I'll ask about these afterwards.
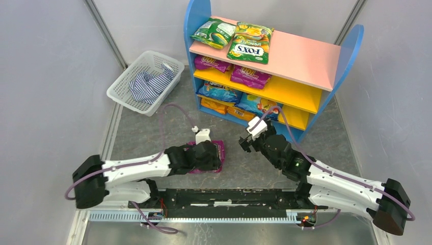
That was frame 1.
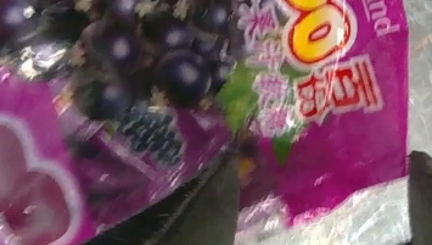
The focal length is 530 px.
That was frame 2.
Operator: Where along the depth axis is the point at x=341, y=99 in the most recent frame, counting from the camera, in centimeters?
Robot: Its depth is about 15.4 cm.
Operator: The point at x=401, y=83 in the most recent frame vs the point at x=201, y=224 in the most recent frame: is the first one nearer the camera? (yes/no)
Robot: no
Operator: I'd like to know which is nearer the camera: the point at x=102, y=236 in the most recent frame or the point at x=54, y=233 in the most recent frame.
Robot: The point at x=102, y=236 in the most recent frame, it seems.
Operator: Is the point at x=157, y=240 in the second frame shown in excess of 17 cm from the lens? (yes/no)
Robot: no
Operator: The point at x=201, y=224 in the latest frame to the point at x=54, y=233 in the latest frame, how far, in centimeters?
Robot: ~5.7 cm
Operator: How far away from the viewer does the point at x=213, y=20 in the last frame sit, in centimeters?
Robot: 14.0 cm, roughly.
